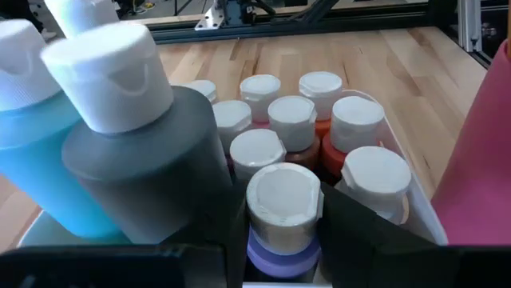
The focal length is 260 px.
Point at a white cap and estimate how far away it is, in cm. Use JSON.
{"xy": [108, 73], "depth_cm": 5.9}
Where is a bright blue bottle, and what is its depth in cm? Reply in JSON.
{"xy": [40, 116], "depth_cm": 8.9}
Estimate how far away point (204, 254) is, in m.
0.046
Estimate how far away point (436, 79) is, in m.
0.335
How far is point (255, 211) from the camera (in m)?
0.085
